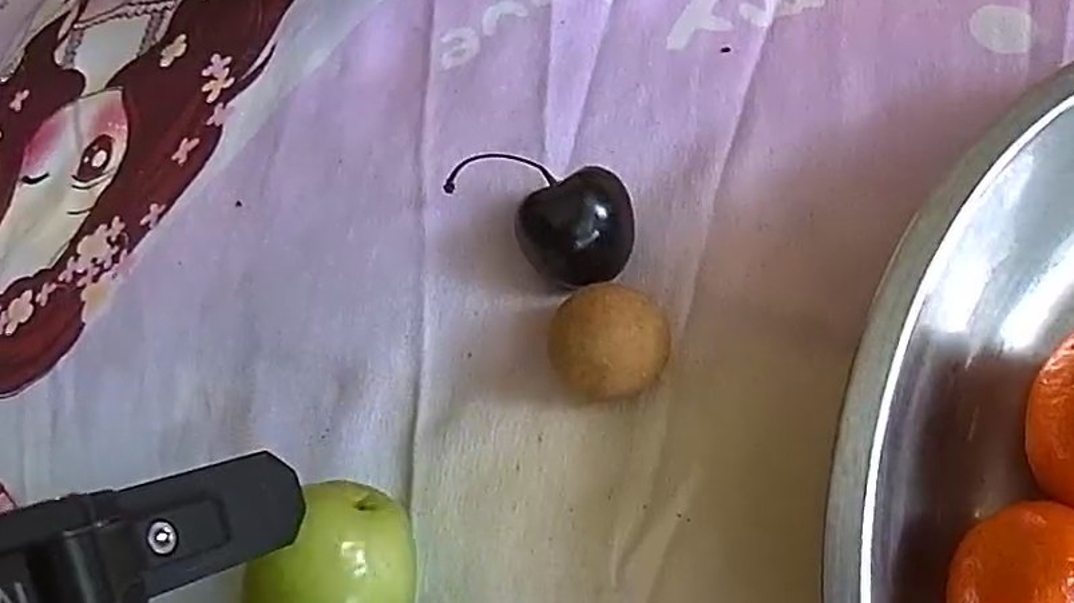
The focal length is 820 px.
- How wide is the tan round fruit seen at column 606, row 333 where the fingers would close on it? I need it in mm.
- Maybe 26 mm.
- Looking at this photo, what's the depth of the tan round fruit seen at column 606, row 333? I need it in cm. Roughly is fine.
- I'd say 17 cm.
